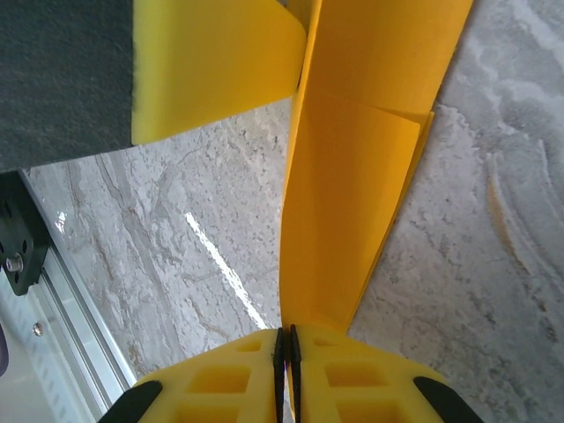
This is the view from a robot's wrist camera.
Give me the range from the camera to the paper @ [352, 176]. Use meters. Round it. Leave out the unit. 0.09
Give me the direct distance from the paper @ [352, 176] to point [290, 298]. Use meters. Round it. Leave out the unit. 0.04
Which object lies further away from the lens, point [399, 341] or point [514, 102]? point [399, 341]
